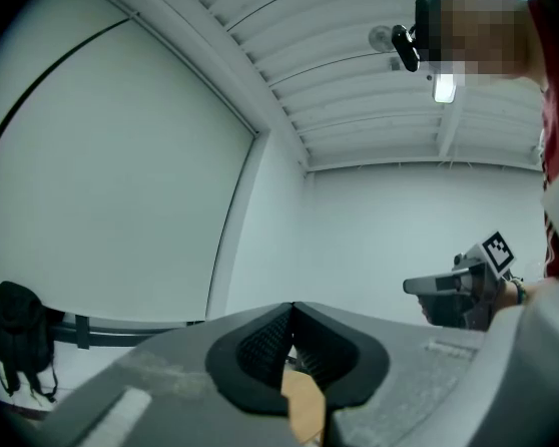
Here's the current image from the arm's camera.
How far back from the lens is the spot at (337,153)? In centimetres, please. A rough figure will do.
198 centimetres
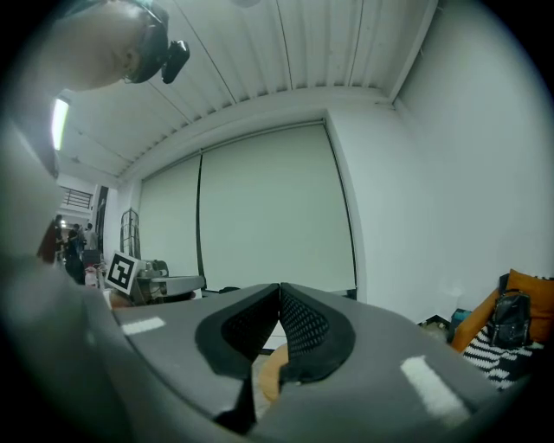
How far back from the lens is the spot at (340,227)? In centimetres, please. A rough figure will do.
120 centimetres
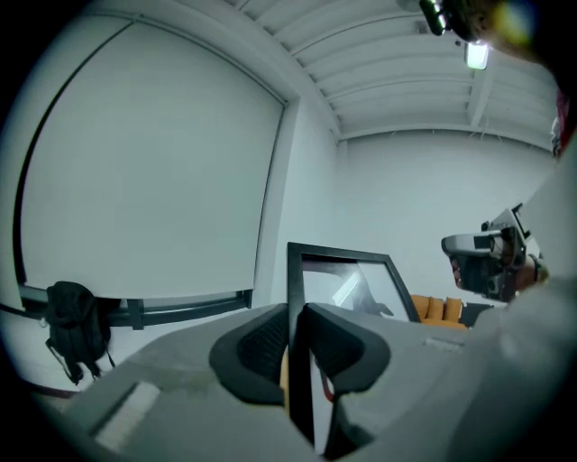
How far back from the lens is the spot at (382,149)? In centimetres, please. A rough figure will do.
148 centimetres
